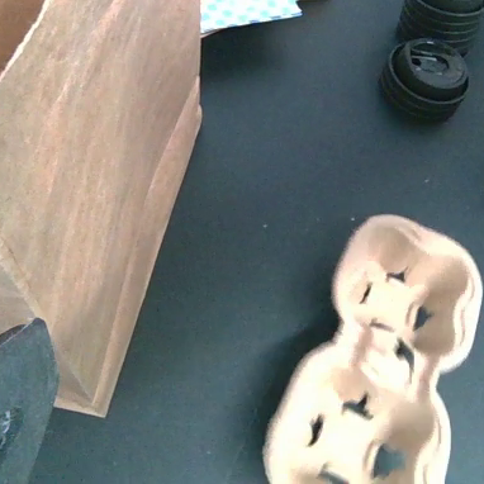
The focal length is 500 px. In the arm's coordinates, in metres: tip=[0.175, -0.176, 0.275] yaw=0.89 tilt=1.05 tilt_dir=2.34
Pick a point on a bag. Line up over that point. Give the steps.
Bag: at (37, 115)
Where the gripper would land: (198, 463)
Gap right in the picture ≈ -0.056 m
Gap up in the picture ≈ 0.046 m
Picture right, in the arm's axes = (cos(yaw), sin(yaw)) = (cos(0.89), sin(0.89)) = (0.629, 0.777)
Picture up, in the arm's axes = (-sin(yaw), cos(yaw)) = (-0.777, 0.629)
Move = gap right × picture right + gap up × picture up = -0.056 × (0.629, 0.777) + 0.046 × (-0.777, 0.629) = (-0.071, -0.015) m
Target = tip + move = (0.175, -0.176) + (-0.071, -0.015) = (0.104, -0.191) m
Length of the move = √((-0.071)² + (-0.015)²) = 0.073 m
Lined up before moving (within 0.02 m)? 0.073 ≥ 0.02, so no
